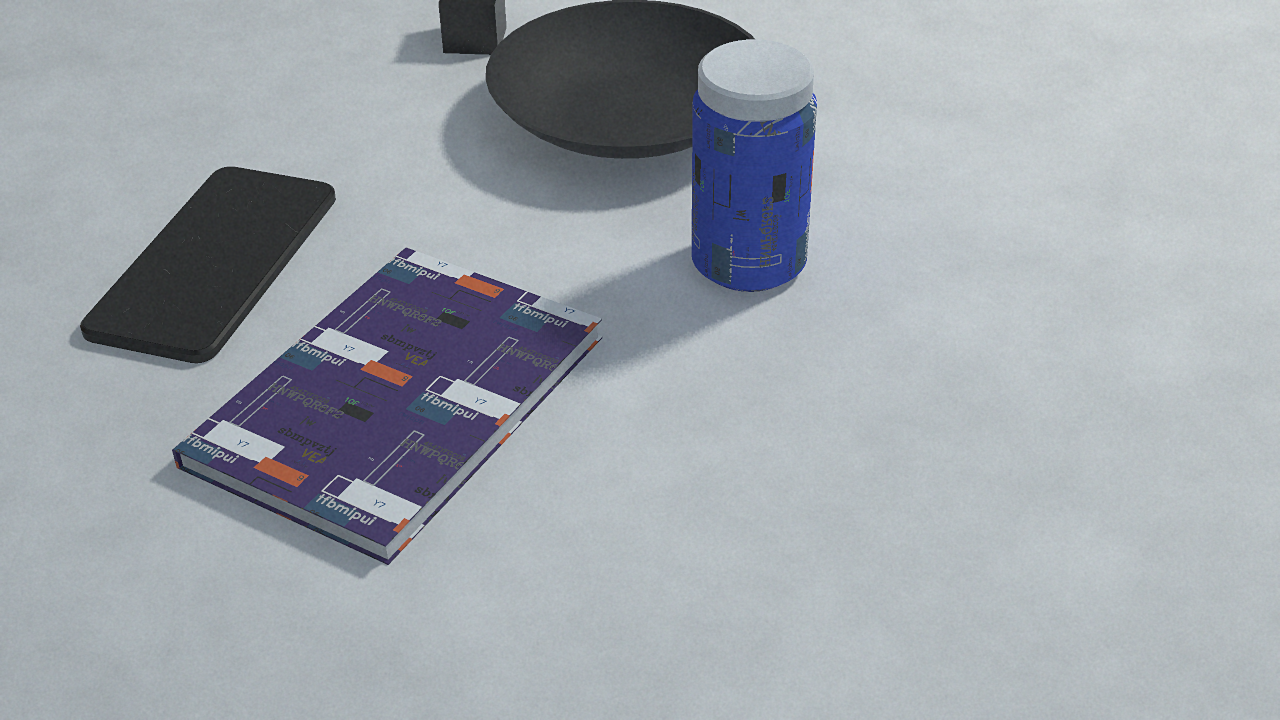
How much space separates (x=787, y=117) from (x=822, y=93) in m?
0.224

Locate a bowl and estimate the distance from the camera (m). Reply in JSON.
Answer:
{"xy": [608, 75], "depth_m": 1.043}

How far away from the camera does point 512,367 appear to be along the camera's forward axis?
818 millimetres

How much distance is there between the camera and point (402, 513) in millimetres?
743

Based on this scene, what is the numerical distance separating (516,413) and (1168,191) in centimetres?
40.4

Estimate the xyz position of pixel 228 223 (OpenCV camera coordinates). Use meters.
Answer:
(-0.226, -0.075, 0.921)

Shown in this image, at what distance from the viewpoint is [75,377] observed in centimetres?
83.6

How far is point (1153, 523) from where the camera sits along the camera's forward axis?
0.750 meters

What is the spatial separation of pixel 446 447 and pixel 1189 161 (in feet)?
1.565

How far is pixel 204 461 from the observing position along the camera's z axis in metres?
0.770

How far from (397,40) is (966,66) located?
36.5cm

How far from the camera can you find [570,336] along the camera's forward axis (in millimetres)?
836

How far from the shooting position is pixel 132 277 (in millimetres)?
884

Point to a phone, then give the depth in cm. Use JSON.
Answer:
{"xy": [209, 265], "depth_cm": 89.2}

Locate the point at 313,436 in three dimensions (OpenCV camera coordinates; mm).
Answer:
(-152, 36, 782)

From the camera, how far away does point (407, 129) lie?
1006 mm

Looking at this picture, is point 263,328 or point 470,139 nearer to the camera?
point 263,328
